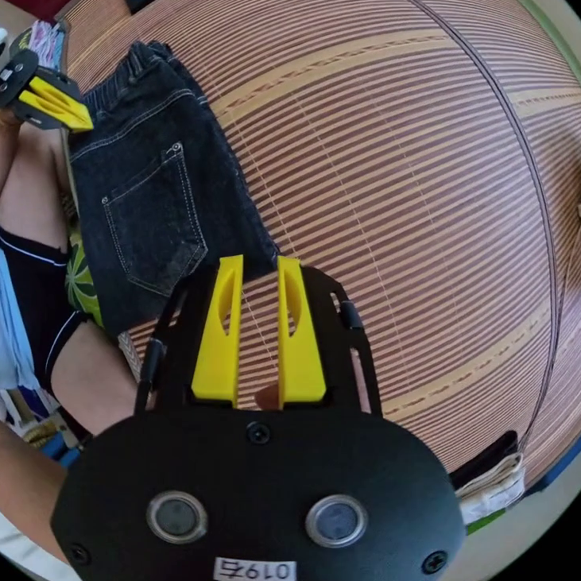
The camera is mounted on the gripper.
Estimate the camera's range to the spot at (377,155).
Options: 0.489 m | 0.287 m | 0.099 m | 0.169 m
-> 0.287 m
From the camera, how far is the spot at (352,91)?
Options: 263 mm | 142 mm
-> 263 mm
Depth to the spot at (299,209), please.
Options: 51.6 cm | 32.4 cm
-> 32.4 cm
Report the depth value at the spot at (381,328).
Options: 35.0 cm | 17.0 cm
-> 35.0 cm
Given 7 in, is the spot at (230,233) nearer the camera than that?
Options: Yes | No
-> No
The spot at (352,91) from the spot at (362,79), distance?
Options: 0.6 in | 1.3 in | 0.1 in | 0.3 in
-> 1.3 in
